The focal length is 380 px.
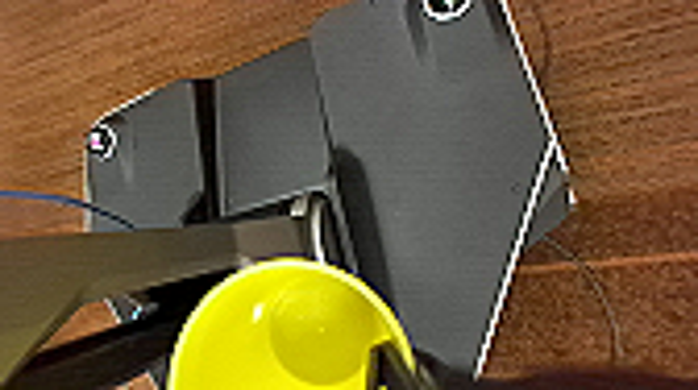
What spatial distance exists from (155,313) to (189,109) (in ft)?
1.23

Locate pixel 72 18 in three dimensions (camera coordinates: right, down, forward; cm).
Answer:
(-64.0, -41.2, 87.1)

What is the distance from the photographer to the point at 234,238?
280 millimetres

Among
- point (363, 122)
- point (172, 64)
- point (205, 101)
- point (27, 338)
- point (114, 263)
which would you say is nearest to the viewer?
point (27, 338)

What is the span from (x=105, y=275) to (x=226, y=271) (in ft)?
0.41

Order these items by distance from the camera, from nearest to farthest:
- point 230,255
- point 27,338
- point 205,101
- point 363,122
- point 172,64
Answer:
point 27,338 < point 230,255 < point 363,122 < point 205,101 < point 172,64

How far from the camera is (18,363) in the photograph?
0.464 feet

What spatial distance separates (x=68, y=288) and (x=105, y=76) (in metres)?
0.90

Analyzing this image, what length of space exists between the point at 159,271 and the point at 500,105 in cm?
35.8

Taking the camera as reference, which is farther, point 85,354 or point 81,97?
point 81,97

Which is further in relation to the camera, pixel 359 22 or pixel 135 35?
pixel 135 35

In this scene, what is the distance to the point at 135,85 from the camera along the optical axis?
816 millimetres

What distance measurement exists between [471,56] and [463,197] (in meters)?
0.16

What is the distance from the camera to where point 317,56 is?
487mm

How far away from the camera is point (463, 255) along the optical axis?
0.38 meters

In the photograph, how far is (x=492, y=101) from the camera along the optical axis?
0.41 metres

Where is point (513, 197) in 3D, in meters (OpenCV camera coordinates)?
(0.165, 0.002, 0.375)

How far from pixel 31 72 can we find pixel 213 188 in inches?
30.52

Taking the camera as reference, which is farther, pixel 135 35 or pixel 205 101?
pixel 135 35

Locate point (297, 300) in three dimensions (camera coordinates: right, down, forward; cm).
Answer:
(-2.4, 5.0, 17.7)

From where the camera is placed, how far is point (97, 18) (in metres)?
0.85

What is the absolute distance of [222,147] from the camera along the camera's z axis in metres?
0.56

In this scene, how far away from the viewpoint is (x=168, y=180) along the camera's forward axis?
546mm
